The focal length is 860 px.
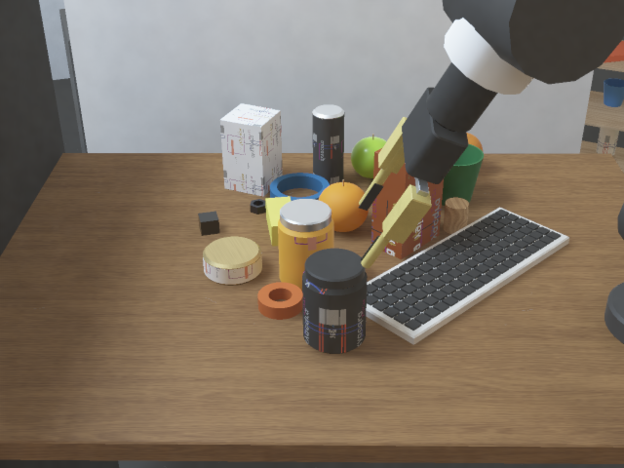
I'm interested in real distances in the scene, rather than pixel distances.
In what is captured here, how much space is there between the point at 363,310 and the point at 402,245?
0.218 m

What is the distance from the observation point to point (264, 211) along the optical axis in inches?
55.09

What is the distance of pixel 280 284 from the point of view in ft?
3.911

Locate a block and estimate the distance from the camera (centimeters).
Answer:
[209, 223], 133.3 centimeters

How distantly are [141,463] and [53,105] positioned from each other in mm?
985

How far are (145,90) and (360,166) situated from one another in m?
0.543

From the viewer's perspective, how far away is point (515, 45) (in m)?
0.642

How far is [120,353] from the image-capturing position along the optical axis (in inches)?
43.11

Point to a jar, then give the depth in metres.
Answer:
[302, 236], 1.155 metres

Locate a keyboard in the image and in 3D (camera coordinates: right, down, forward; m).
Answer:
[457, 273], at (0.206, 0.056, 1.216)

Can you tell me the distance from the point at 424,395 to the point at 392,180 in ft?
1.106

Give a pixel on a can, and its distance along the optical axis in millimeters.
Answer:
(232, 260), 1215 millimeters

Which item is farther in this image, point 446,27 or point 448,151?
point 446,27

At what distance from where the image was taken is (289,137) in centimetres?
181.0

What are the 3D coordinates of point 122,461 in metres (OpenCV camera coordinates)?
(-0.469, 0.563, 2.125)

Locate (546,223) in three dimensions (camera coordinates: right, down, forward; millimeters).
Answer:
(373, -16, 1366)

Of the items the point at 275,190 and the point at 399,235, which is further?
the point at 275,190

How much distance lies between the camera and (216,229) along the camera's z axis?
4.403ft

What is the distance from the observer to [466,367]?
3.502 feet

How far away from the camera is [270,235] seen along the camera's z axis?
1.327 meters

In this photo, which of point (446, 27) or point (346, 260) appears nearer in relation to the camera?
point (346, 260)
